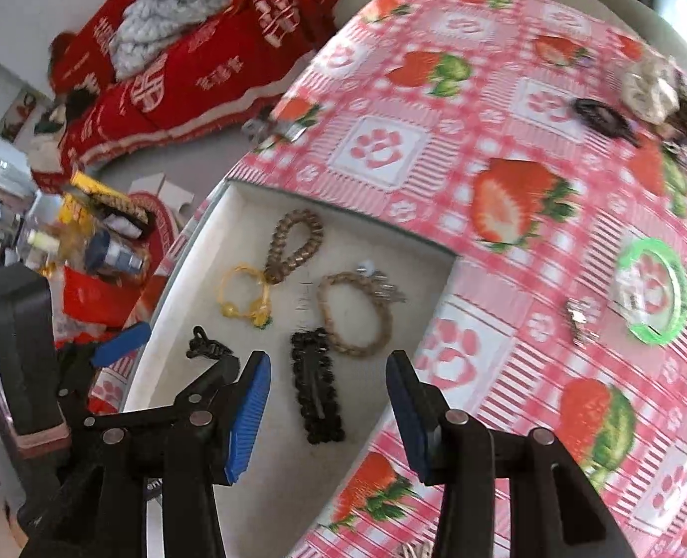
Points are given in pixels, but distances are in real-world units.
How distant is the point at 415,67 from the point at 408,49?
43mm

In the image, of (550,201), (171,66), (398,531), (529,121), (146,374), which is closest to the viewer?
(398,531)

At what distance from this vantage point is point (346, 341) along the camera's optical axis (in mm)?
206

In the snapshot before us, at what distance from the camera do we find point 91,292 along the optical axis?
17.68 inches

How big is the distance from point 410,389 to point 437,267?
0.378 ft

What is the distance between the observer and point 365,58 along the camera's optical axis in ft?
0.978

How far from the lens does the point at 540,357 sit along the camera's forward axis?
16.3 cm

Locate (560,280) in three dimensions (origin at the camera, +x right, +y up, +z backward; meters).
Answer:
(0.148, 0.000, -0.171)

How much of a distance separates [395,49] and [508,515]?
45.5cm

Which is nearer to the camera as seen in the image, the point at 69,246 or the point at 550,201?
the point at 550,201

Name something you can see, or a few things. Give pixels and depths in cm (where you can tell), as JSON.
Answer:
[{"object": "beaded clip", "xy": [314, 385], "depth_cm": 19.6}, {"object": "dark clip", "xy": [602, 116]}, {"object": "green bangle", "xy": [654, 291]}]

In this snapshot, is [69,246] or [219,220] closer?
[219,220]

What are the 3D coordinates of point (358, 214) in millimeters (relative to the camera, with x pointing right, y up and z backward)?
(10, 42, -198)

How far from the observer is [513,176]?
0.201m

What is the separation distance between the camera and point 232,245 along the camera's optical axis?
0.875 ft

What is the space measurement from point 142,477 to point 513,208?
248 millimetres

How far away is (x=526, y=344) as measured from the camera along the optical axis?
169mm

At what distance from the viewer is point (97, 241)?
0.510 metres
